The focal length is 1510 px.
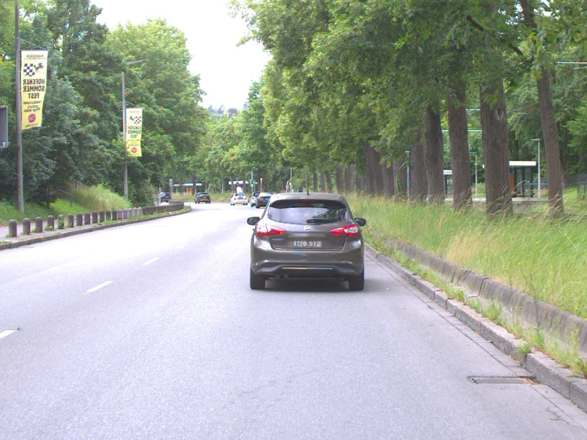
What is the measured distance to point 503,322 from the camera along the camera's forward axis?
1629 cm

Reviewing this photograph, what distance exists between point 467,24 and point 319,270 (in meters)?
10.5

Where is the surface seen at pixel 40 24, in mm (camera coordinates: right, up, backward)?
(-12952, 9931, -77117)

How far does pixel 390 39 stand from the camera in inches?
1284

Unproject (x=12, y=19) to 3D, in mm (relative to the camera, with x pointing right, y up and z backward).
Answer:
(-13458, 9553, -72044)

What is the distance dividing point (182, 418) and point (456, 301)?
10.5m

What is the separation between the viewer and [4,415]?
32.9 ft

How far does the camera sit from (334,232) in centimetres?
2222

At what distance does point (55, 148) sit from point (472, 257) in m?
50.4

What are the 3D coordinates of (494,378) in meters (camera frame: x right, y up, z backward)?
(1.67, -1.31, -12.50)

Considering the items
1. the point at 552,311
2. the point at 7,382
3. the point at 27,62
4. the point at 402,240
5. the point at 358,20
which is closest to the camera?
the point at 7,382

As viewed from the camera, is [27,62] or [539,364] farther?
[27,62]

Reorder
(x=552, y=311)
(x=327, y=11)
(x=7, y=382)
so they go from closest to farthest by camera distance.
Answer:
1. (x=7, y=382)
2. (x=552, y=311)
3. (x=327, y=11)

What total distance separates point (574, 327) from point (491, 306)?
3738 mm

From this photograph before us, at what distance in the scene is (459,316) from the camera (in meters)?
18.6

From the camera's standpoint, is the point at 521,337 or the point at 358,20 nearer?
the point at 521,337

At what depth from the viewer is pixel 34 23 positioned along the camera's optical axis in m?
77.0

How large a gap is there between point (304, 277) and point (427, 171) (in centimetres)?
3424

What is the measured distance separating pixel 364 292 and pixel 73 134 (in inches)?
2003

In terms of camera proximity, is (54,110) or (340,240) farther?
(54,110)

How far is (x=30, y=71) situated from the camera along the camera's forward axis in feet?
240

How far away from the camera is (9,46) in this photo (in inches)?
2649

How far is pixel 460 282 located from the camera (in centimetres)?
2131
